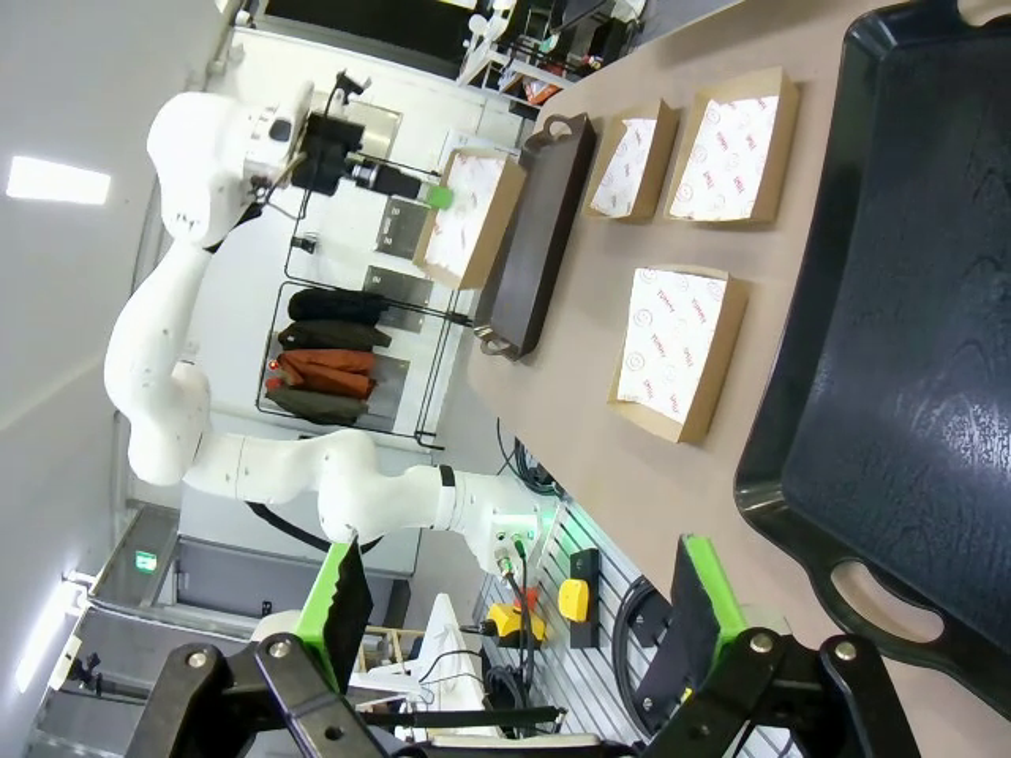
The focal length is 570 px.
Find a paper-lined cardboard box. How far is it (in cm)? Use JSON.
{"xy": [686, 316], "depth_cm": 49.3}
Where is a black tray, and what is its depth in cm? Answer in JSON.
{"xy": [875, 461], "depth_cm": 29.2}
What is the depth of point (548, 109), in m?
1.018
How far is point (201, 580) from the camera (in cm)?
413.9
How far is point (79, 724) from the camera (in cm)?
221.0
